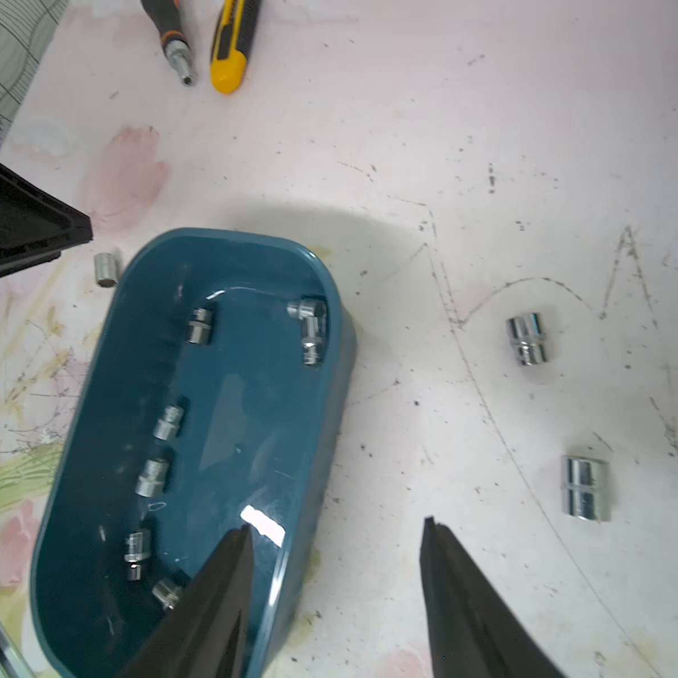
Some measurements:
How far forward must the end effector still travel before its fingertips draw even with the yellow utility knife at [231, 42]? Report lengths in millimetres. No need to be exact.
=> 338 mm from the fingertips.
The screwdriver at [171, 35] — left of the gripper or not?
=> yes
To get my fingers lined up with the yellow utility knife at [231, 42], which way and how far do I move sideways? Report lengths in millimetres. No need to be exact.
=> Approximately 90 mm left.
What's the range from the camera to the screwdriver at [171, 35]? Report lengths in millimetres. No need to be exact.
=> Approximately 359 mm.
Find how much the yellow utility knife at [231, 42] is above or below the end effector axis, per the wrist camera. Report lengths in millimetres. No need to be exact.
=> Should be 151 mm up.
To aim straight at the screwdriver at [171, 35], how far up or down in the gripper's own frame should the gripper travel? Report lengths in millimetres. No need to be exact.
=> Nudge it 162 mm up.
